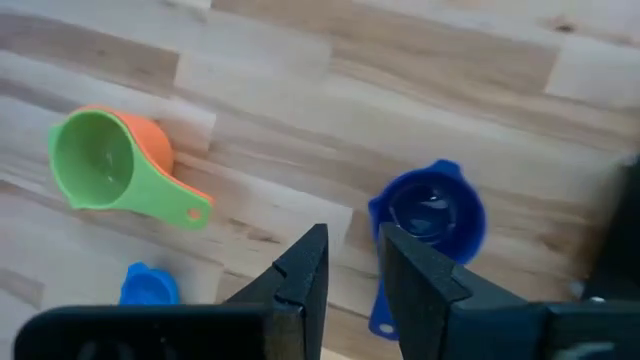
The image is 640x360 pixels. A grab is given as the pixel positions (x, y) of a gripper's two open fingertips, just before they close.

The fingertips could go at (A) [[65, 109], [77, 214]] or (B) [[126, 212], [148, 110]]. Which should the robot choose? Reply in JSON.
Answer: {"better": "B", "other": "slips"}

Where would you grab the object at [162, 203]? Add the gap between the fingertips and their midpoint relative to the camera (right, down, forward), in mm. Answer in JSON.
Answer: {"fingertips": [[121, 105], [130, 214]], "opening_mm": 89, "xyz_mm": [-164, -16, 265]}

